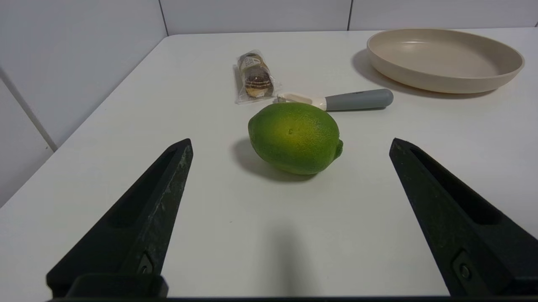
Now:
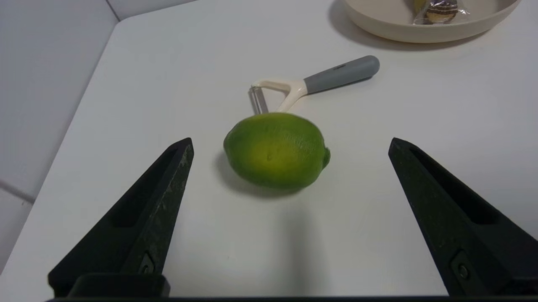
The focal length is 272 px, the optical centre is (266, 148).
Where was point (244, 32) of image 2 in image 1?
[277, 61]
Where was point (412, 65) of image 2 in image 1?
[423, 106]
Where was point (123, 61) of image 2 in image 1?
[165, 63]
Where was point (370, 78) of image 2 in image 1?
[383, 108]
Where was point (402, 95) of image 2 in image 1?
[412, 126]
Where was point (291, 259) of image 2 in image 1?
[291, 234]
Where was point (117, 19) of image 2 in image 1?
[167, 34]
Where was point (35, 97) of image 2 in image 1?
[87, 67]
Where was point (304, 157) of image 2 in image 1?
[321, 138]
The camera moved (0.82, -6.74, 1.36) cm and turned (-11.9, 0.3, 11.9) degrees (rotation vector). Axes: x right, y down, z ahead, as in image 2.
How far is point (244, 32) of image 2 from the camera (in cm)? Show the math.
Match in image 1: (277, 61)
Lens distortion: small
With the camera's turn undone = (277, 61) rotated by (11.9, -0.3, -11.9) degrees = (250, -7)
Parallax in y = -7 - 32 = -39 px
Pixels from centre = -7 - 148 = -155 px
Depth = (focal length * move down - pixels from centre * move ahead) / parallax = (272 * (-6.74) - (-155) * 1.36) / (-39) = (-1833.28 - (-210.8)) / (-39) = -1622.48 / (-39) = 41.6 cm
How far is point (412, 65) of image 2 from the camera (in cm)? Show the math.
Match in image 1: (423, 106)
Lens distortion: small
With the camera's turn undone = (423, 106) rotated by (11.9, -0.3, -11.9) degrees = (413, 12)
Parallax in y = 12 - 65 = -53 px
Pixels from centre = 12 - 148 = -136 px
Depth = (focal length * move down - pixels from centre * move ahead) / parallax = (272 * (-6.74) - (-136) * 1.36) / (-53) = (-1833.28 - (-184.96)) / (-53) = -1648.32 / (-53) = 31.1 cm
